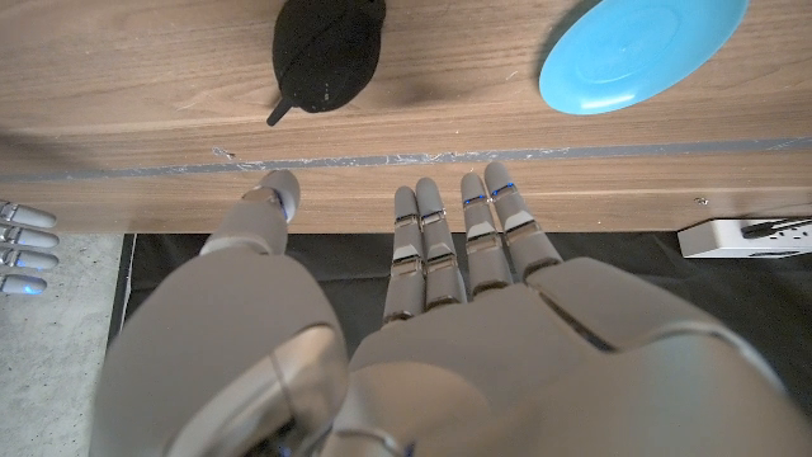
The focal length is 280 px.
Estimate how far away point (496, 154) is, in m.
0.292
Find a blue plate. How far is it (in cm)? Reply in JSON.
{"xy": [635, 47], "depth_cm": 17.4}
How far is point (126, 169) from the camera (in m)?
0.352
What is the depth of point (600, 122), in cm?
24.3
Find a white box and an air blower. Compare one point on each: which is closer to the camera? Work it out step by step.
White box: at (713, 239), depth ~ 42.9 cm
Air blower: at (327, 51), depth ~ 13.7 cm
Comparison: 13.7 < 42.9
Closer: air blower
